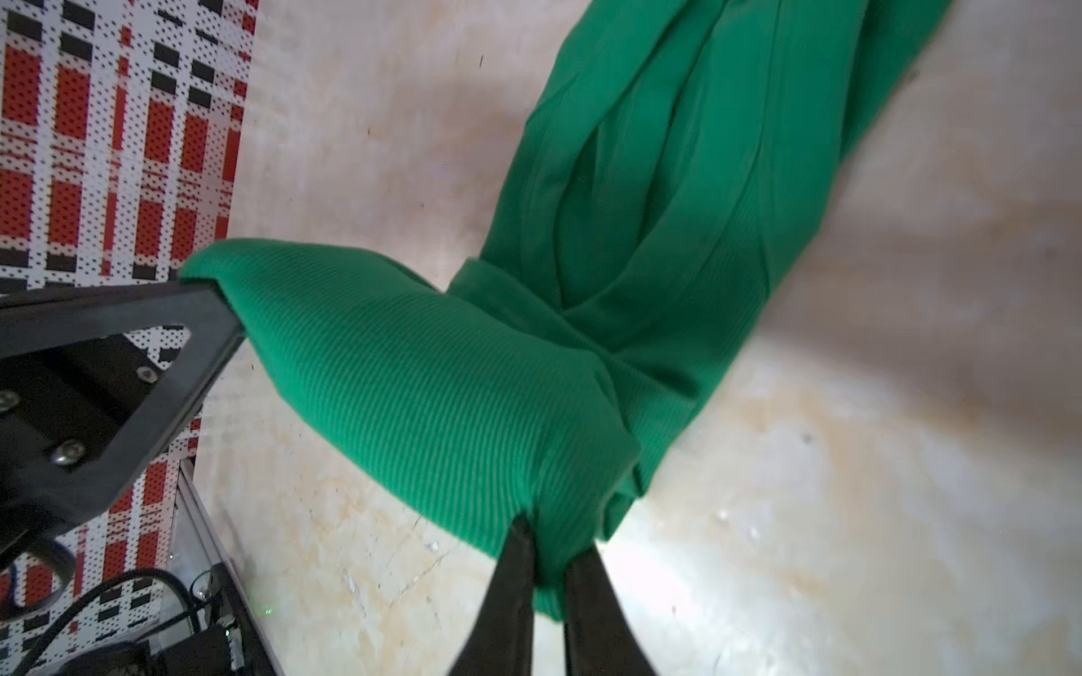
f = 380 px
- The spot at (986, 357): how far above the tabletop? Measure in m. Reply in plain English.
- Its height is 0.000 meters.
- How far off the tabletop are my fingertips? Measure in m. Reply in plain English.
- The drop is 0.091 meters.
